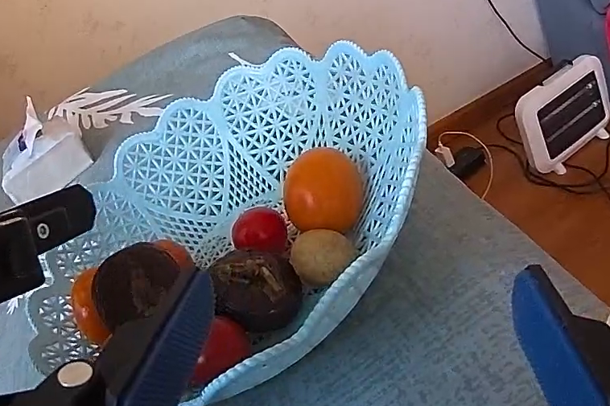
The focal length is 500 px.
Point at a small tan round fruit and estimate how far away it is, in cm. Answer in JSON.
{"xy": [321, 252], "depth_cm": 19.7}
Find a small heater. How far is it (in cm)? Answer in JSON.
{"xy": [562, 115], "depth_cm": 123.7}
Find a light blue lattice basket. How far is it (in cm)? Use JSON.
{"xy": [213, 158], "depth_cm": 29.8}
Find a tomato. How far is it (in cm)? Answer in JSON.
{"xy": [258, 231], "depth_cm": 22.3}
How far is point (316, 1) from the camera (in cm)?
127.7
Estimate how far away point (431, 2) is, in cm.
139.7
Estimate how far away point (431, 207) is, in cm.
22.3
